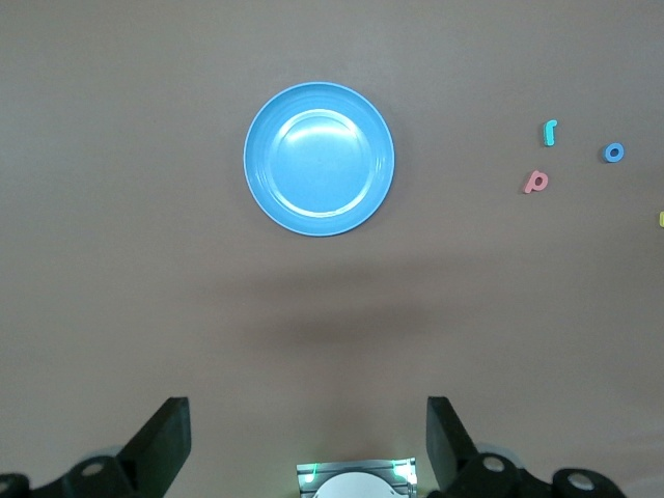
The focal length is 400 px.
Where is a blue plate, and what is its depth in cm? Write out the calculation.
Pixel: (319, 149)
Endpoints: (319, 82), (319, 236)
Size in the image = 236 - 82 = 154 px
True size ≈ 20.0 cm
Distance from the camera = focal length * true size / size in the image = 400 * 20.0 / 154 = 51.9 cm
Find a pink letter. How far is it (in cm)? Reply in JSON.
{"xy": [537, 181], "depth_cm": 55.1}
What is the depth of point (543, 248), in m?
0.572
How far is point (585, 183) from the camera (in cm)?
55.2
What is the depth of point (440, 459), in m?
0.131
